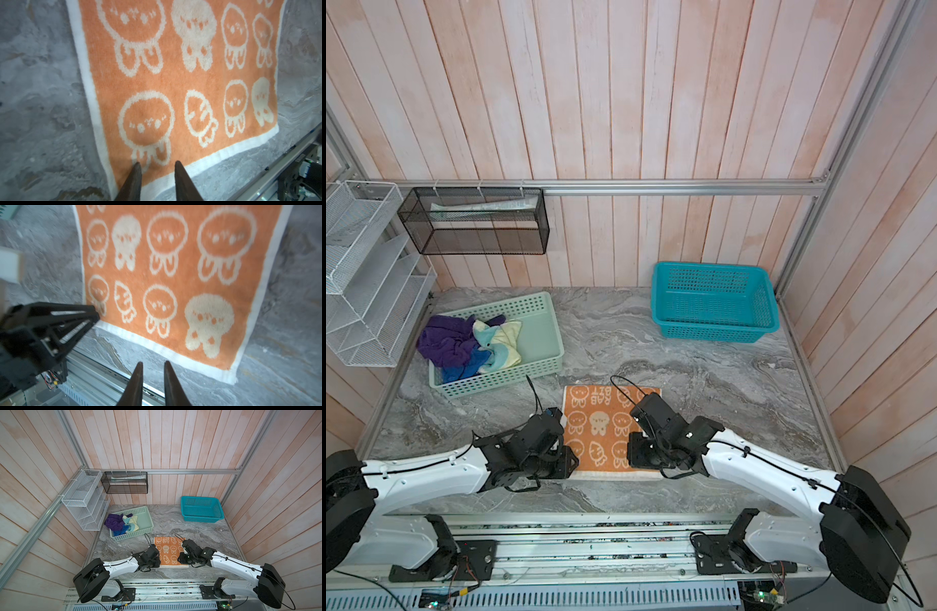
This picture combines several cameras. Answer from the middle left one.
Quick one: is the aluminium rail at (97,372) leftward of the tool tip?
Yes.
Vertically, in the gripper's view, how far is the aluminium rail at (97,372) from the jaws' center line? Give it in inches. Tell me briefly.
Shift 6.1 in down to line up.
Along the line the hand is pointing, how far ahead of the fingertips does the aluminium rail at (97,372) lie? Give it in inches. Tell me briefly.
Around 4.0 in forward.
